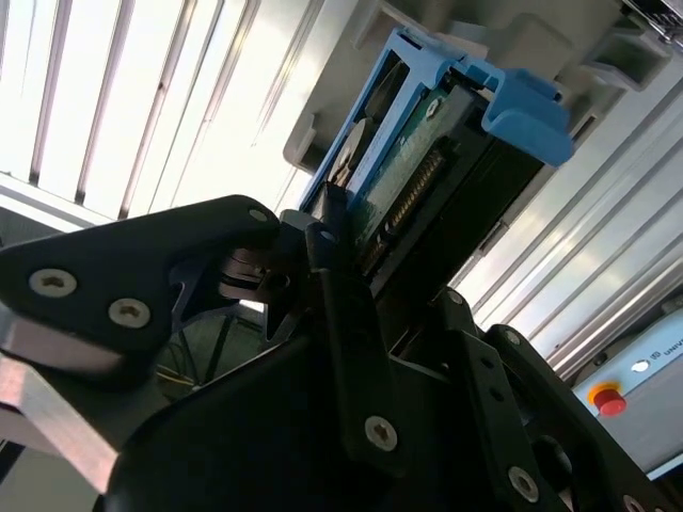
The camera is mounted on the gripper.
Q1. Depth of pixel <492, 408> from the viewer in m? No need to be exact.
A1. 0.08 m

Q2. Let me know the depth of the red stop button seen at <610, 402>. Report lengths in m. No need to be exact.
A2. 0.44 m

Q3. Camera-to-pixel <411, 387> range in m? No need to be exact.
A3. 0.09 m

Q4. If I'm looking through this camera, how far away is pixel <155, 341> in m? No need to be exact.
A4. 0.07 m

Q5. How far does pixel <612, 25> lie from the point of view of this shot in m? No need to be exact.
A5. 0.31 m

Q6. whats closer to the camera pixel <548, 202> or pixel <530, 399>
A6. Pixel <530, 399>

Q7. What depth would a depth sensor at the camera report for pixel <285, 205> in m? No need to be exact.
A7. 0.39 m

